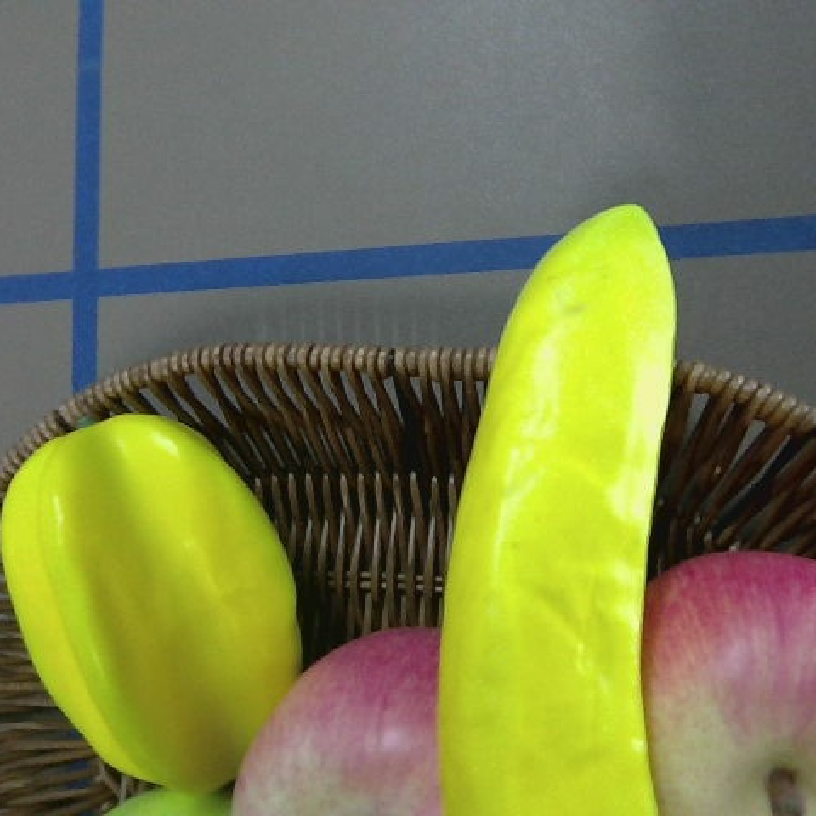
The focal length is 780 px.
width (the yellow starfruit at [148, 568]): 68 mm
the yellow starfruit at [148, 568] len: 100 mm
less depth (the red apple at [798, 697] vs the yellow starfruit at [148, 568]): The red apple
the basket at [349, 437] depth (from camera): 232 mm
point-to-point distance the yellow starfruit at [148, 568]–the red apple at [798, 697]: 147 mm
